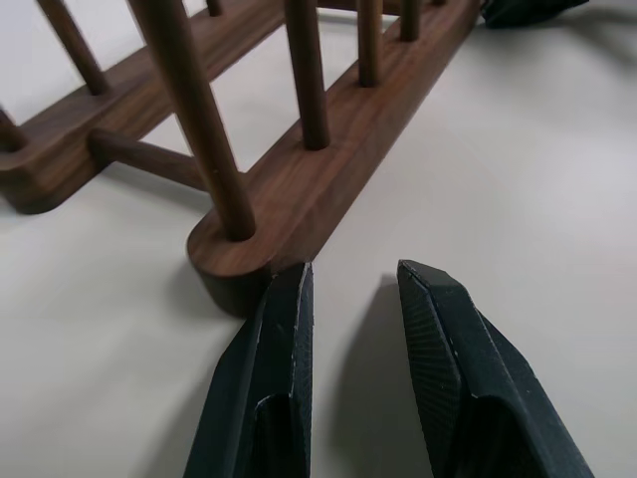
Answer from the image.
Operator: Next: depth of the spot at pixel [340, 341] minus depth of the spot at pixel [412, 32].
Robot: -5.9 cm.
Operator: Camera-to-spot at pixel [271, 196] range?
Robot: 10.7 cm.
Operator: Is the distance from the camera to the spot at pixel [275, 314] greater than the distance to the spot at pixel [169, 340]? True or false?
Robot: False.
